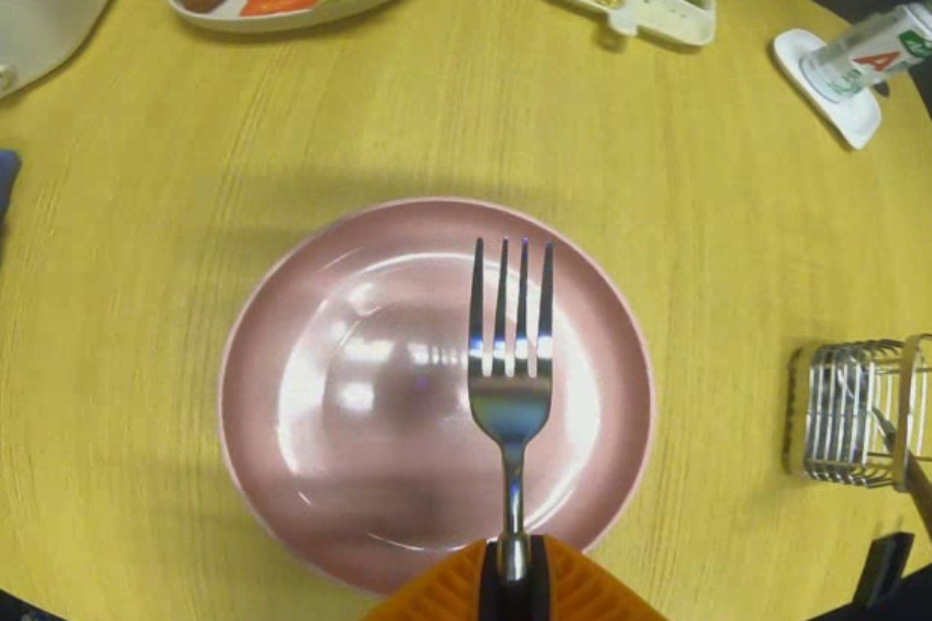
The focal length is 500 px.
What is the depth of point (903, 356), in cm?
21.1
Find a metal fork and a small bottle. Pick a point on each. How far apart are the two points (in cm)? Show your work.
Metal fork: pixel (512, 383), depth ≈ 14.3 cm
Small bottle: pixel (849, 65), depth ≈ 30.2 cm
Difference in the image plane ≈ 43.5 cm
Depth difference = 30.2 - 14.3 = 15.9 cm
Straight-line distance = √(difference in the image plane² + depth difference²) = √(43.5² + 15.9²) = 46.3 cm
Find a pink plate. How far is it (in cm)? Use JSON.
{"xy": [364, 464], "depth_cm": 21.7}
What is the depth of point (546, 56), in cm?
27.9
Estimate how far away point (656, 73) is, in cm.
30.4
